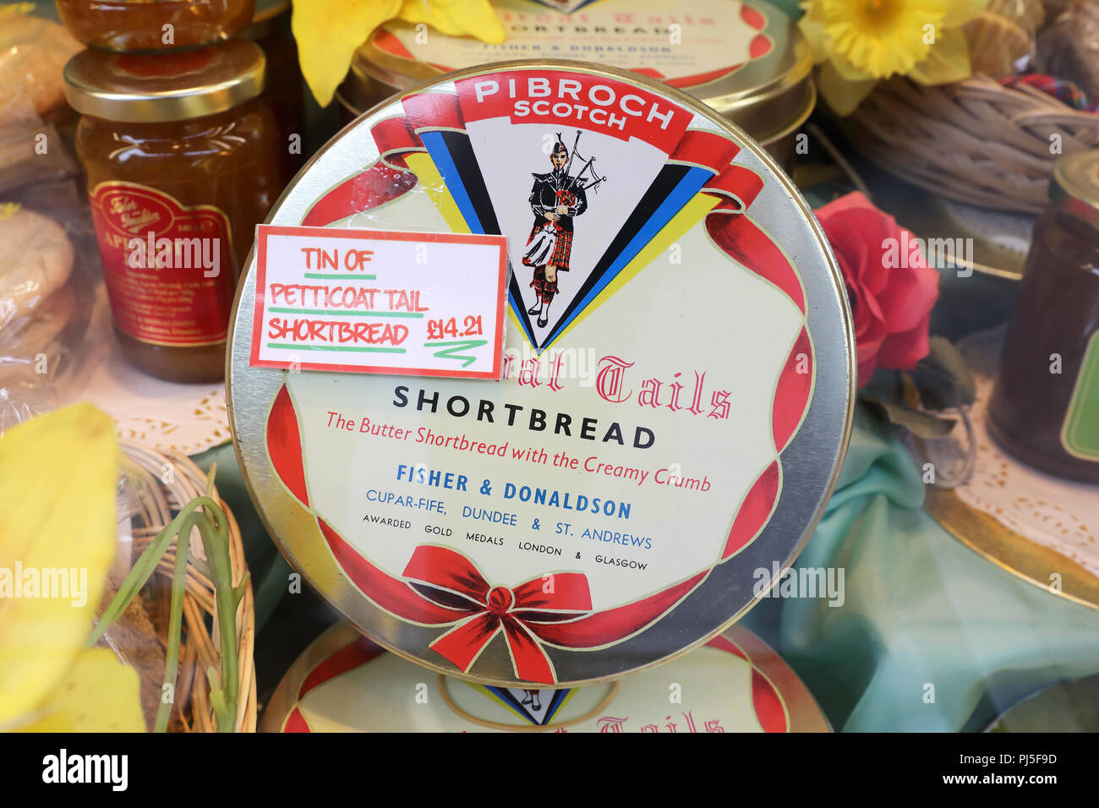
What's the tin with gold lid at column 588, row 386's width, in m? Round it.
About 0.20 meters

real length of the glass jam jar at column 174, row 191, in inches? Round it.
About 5 inches

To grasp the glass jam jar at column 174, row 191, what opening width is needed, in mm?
About 68 millimeters

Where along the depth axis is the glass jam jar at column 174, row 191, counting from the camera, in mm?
About 397 millimeters

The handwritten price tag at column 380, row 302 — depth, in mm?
About 350 millimeters

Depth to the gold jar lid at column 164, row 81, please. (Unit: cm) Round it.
About 38 centimeters

